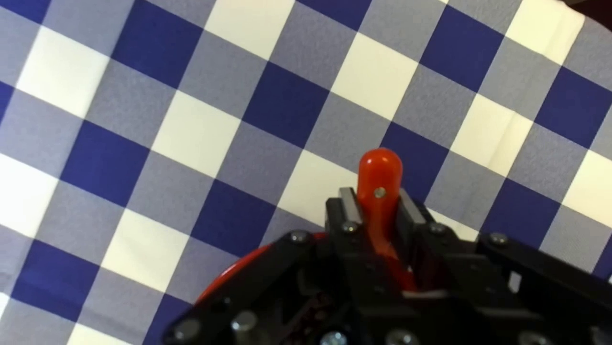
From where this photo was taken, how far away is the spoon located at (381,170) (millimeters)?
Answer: That's 151 millimeters.
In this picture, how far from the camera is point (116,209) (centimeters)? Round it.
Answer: Roughly 22 centimeters.
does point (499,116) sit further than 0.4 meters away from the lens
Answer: no
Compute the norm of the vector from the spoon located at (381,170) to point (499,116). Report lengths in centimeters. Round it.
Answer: About 13 centimeters apart.
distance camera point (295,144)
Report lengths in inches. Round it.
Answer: I'd estimate 9 inches.
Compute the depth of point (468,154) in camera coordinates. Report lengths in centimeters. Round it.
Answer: Its depth is about 24 centimeters.
